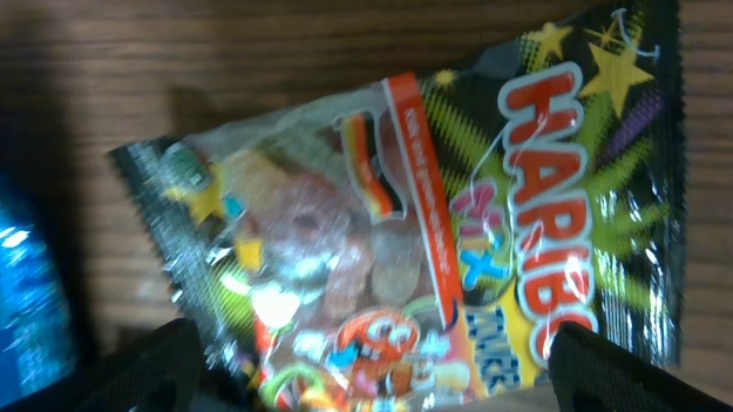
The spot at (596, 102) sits 0.097 m from the camera.
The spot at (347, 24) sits 0.101 m from the camera.
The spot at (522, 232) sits 0.108 m from the camera.
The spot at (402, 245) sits 0.106 m from the camera.
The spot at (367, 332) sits 0.116 m from the camera.
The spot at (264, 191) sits 0.101 m from the camera.
